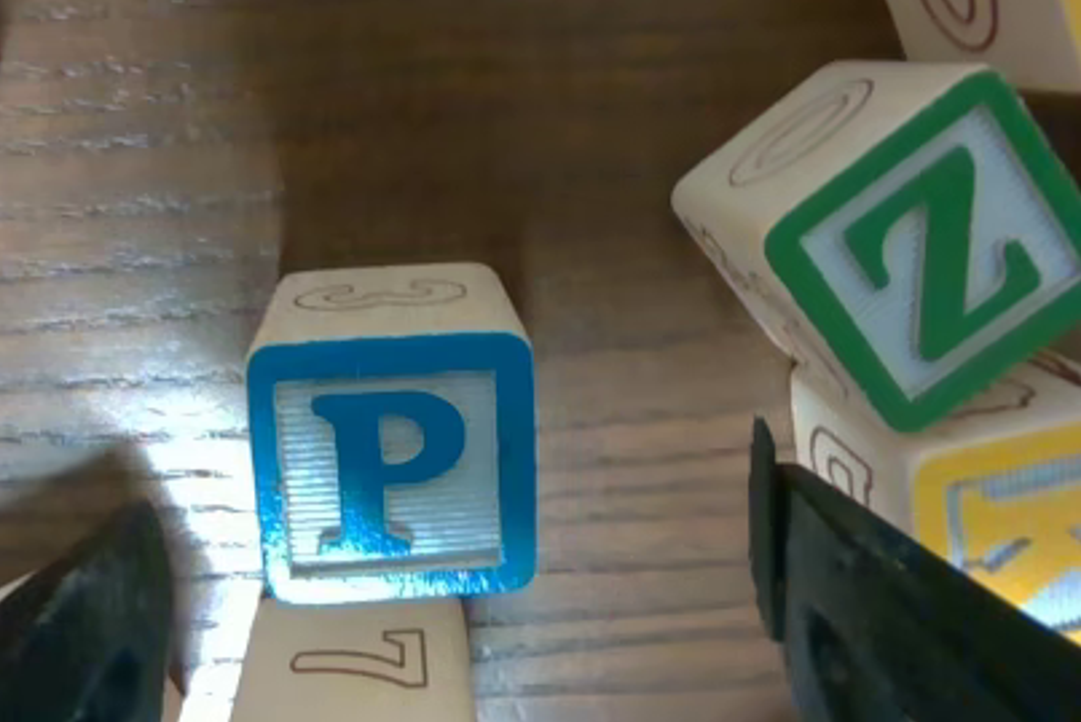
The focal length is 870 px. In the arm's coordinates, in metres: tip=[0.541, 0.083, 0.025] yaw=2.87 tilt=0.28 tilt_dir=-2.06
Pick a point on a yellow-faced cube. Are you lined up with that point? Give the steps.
Yellow-faced cube: at (1028, 489)
Where the gripper would land: (438, 560)
Offset right in the image ≈ 0.065 m
Offset up in the image ≈ 0.008 m
Image right, in the arm's axes = (cos(yaw), sin(yaw)) = (cos(2.87), sin(2.87)) = (-0.963, 0.268)
Image up, in the arm's axes = (-sin(yaw), cos(yaw)) = (-0.268, -0.963)
Move = offset right * image right + offset up * image up = 0.065 * (-0.963, 0.268) + 0.008 * (-0.268, -0.963) = (-0.065, 0.010) m
Target = tip + move = (0.541, 0.083) + (-0.065, 0.010) = (0.476, 0.093) m
Distance to move = sqrt((-0.065)^2 + 0.010^2) = 0.066 m
Lined up (within 0.02 m)? 0.066 >= 0.02, so no
